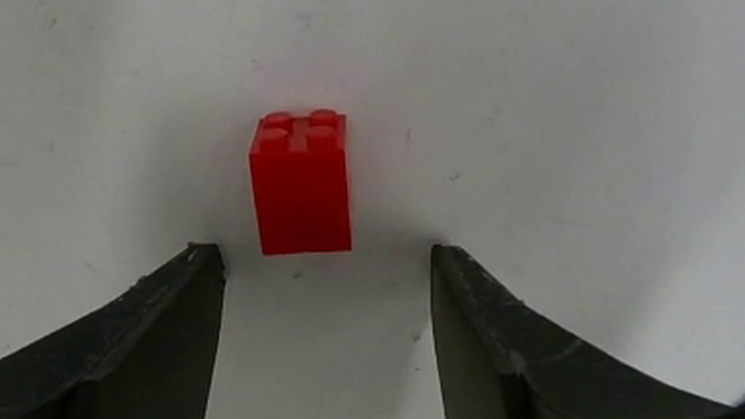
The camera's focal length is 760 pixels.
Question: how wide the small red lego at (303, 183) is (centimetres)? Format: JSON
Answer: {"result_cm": 1.6}

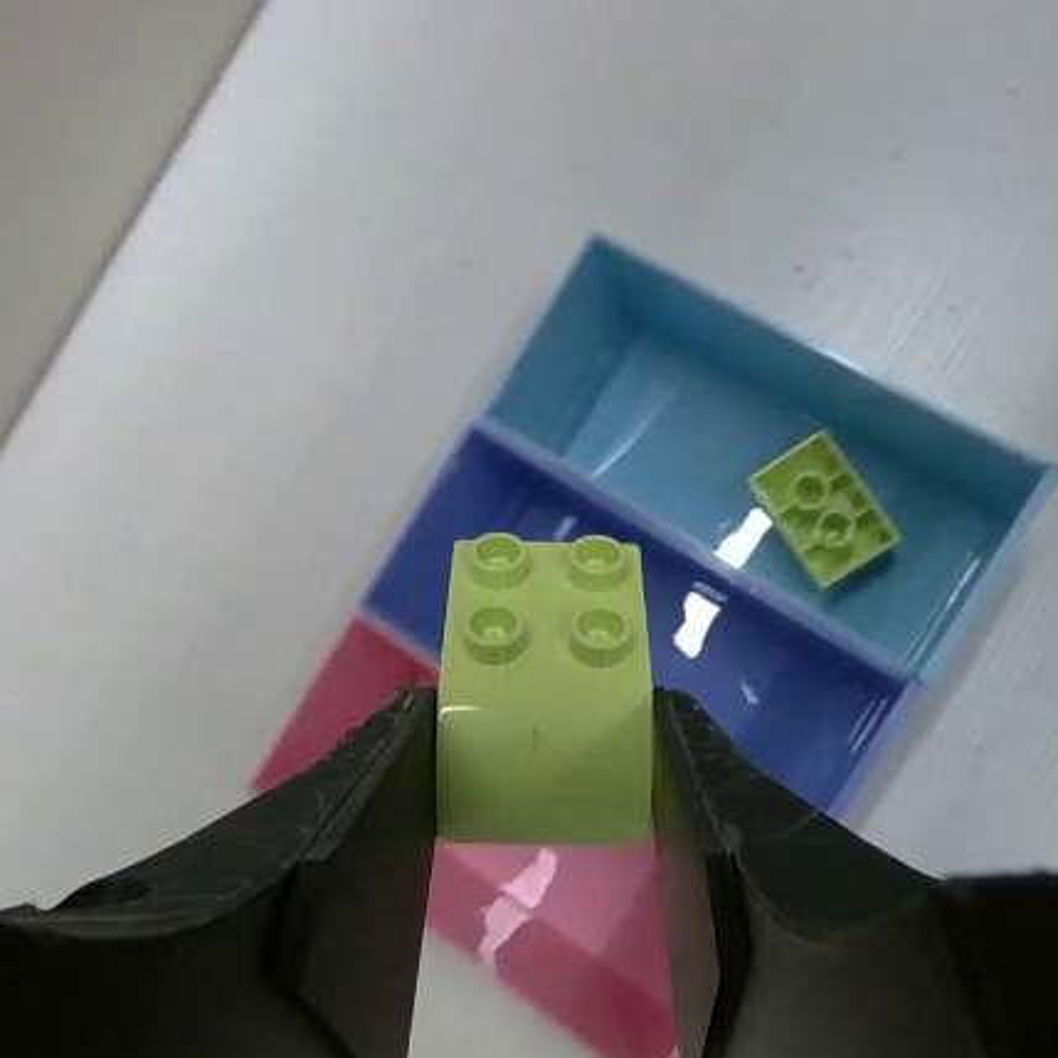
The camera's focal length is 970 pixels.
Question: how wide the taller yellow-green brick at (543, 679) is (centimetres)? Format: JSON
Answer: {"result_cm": 3.1}

